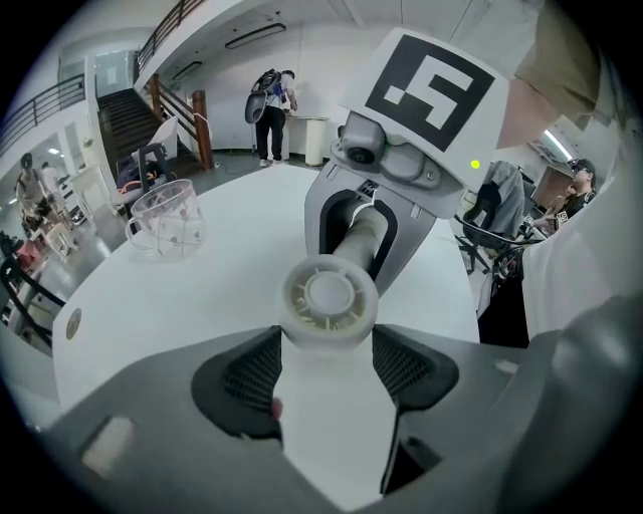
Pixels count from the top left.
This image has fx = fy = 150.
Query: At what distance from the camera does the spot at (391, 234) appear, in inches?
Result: 4.8 inches.
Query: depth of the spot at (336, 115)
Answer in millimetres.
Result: 1759 millimetres.
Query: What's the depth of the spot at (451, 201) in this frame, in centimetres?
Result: 9.8 centimetres.
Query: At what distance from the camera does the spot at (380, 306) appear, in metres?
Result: 0.158 metres.
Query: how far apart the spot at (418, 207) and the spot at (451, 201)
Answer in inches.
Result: 1.2 inches.
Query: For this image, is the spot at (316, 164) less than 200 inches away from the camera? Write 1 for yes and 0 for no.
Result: 1
